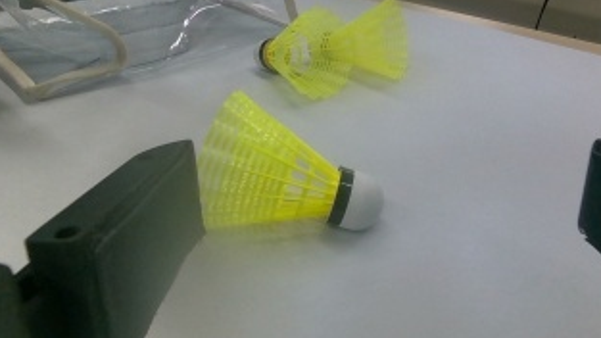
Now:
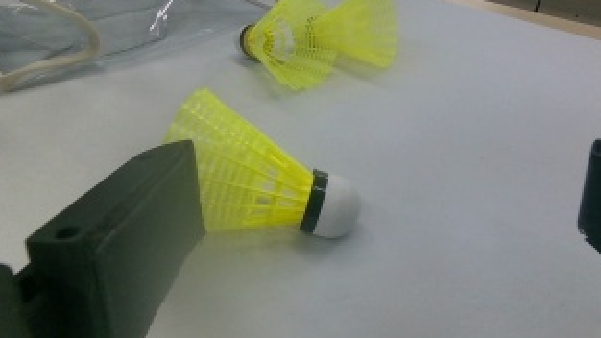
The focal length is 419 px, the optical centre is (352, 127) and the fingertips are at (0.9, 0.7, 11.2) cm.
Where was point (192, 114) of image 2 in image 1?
[232, 112]
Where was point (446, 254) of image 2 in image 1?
[463, 246]
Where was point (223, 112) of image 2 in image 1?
[258, 111]
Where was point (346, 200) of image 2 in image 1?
[371, 195]
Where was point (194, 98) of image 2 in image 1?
[232, 98]
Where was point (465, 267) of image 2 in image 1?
[480, 259]
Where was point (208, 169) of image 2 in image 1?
[247, 162]
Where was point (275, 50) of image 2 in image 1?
[293, 63]
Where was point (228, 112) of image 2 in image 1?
[262, 112]
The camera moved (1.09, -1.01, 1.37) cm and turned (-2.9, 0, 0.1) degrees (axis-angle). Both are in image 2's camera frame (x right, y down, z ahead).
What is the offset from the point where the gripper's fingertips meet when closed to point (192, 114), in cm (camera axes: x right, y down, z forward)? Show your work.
In image 1: (232, 112)
Lens distortion: small
With the camera's turn undone = (232, 112) rotated by (2.9, 0, -0.1) degrees = (232, 91)
Parallax in x = 232 − 192 = 40 px
Pixels from centre = 232 − 352 = -120 px
Depth = (focal length × move right − pixels from centre × move ahead) ÷ parallax = (419 × 1.09 − (-120) × 1.37) ÷ 40 = (456.71 − (-164.4)) ÷ 40 = 621.11 ÷ 40 = 15.5 cm
Right of the camera = (x − centre x) × depth ÷ focal length = (192 − 352) × 15.5 ÷ 419 = -5.9 cm
Down from the camera = (y − centre y) × depth ÷ focal length = (114 − 127) × 15.5 ÷ 419 = -0.5 cm
From the fingertips = (right, down, depth) − fingertips = (-5.9, -0.5, 15.5) − (0.9, 0.7, 11.2) = (-6.8, -1.2, 4.3) cm
If I closed now, would that point be between the fingertips? no
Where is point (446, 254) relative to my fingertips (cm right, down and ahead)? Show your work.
In image 1: (463, 246)
Lens distortion: small
With the camera's turn undone = (463, 246) rotated by (2.9, 0, -0.1) degrees = (462, 223)
Parallax in y = 223 − 254 = -31 px
Pixels from centre = 223 − 127 = 96 px
Depth = (focal length × move down − pixels from centre × move ahead) ÷ parallax = (419 × (-1.01) − 96 × 1.37) ÷ (-31) = (-423.19 − 131.52) ÷ (-31) = -554.71 ÷ (-31) = 17.9 cm
Right of the camera = (x − centre x) × depth ÷ focal length = (446 − 352) × 17.9 ÷ 419 = 4.0 cm
Down from the camera = (y − centre y) × depth ÷ focal length = (254 − 127) × 17.9 ÷ 419 = 5.4 cm
From the fingertips = (right, down, depth) − fingertips = (4.0, 5.4, 17.9) − (0.9, 0.7, 11.2) = (3.1, 4.7, 6.7) cm
If I closed now, would that point be between the fingertips? no
